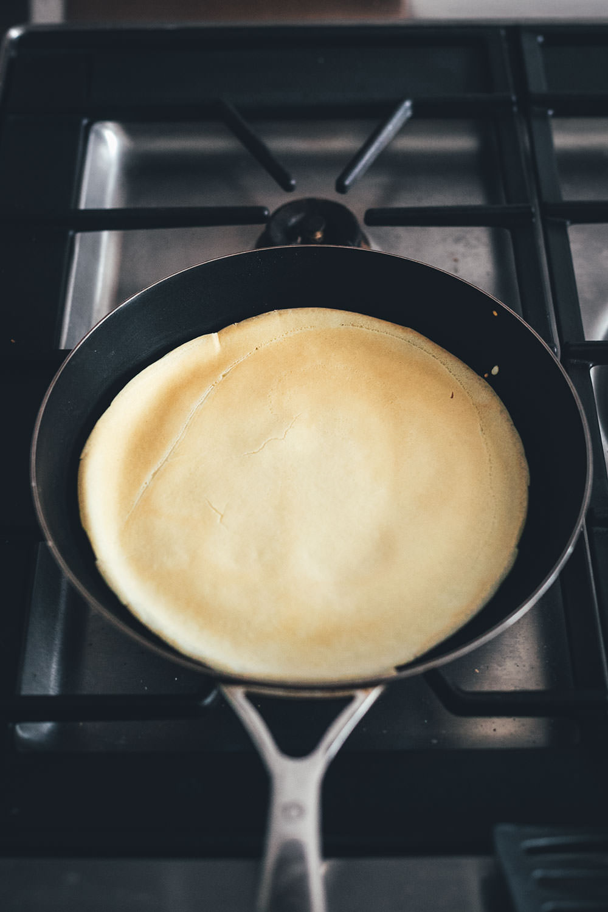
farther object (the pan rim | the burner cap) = The burner cap.
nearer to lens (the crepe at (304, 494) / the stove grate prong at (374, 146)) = The crepe.
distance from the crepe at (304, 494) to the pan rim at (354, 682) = 4.9 in.
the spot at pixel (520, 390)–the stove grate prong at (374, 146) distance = 7.3 in.
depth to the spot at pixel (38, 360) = 21.9 in.
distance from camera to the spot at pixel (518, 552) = 20.3 in.
